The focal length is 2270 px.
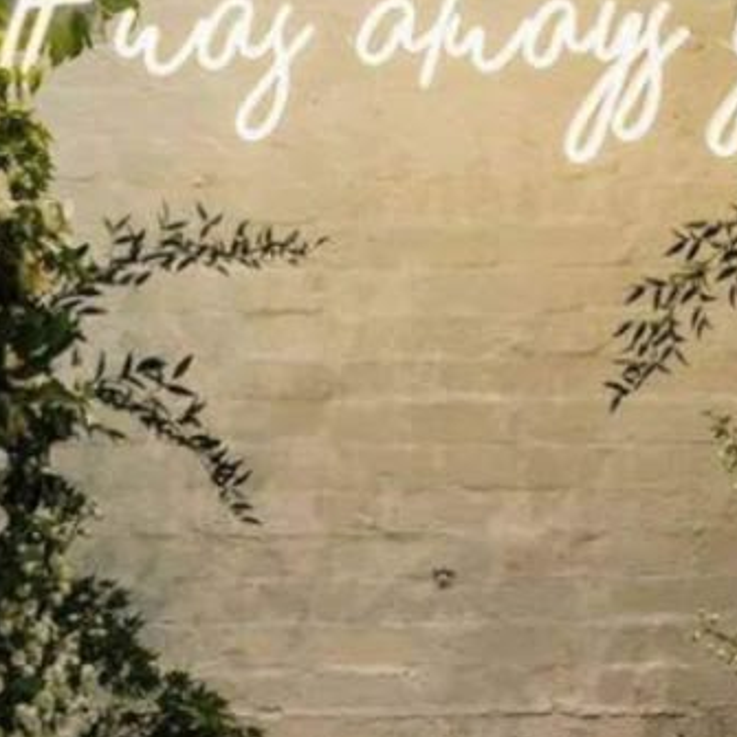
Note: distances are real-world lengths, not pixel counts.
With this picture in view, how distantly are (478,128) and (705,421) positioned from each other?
2.61ft

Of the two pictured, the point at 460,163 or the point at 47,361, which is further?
the point at 460,163

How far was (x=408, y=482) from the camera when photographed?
4.91 meters

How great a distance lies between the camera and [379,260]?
16.0ft

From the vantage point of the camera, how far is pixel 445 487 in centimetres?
490

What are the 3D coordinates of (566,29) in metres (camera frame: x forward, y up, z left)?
(4.77, 0.72, -0.42)

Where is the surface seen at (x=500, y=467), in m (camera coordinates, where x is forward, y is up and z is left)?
(4.90, -0.21, -0.28)

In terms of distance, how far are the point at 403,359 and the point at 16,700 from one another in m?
1.44

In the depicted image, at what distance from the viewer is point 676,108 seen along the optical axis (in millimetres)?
4830

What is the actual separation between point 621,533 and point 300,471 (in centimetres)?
70

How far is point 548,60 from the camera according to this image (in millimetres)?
4772

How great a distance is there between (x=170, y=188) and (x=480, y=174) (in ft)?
2.18

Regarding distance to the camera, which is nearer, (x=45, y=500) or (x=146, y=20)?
(x=45, y=500)

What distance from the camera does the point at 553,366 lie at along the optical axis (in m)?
4.87

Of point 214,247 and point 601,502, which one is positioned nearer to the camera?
point 214,247

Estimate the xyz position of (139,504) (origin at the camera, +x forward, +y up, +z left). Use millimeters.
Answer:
(4918, -290, 489)

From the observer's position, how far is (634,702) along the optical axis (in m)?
4.94

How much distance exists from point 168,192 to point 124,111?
20 cm

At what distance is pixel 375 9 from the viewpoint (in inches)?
189

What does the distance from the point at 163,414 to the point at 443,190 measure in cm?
85

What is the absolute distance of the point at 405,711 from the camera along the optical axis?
494 centimetres
